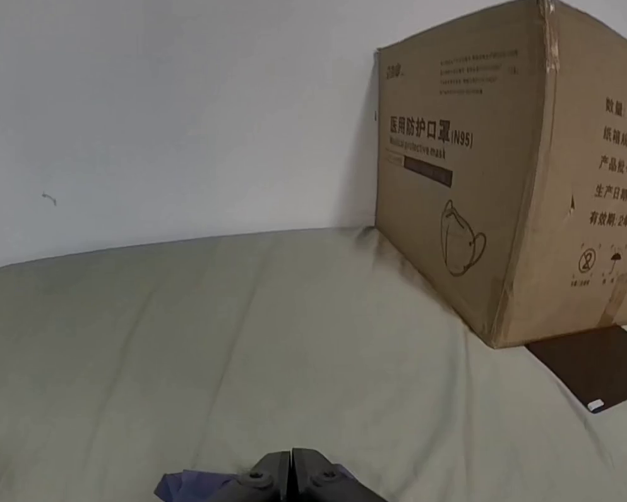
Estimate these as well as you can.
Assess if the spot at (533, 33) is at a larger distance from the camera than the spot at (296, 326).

no

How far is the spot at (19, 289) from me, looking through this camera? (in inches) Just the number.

26.3

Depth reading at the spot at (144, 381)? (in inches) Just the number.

16.2

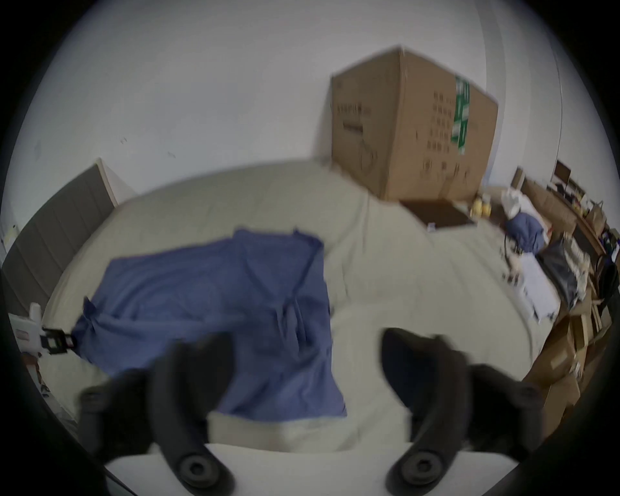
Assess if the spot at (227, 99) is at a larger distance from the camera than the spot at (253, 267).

yes

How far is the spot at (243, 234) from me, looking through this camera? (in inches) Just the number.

15.1

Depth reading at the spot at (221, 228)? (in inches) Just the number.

17.6

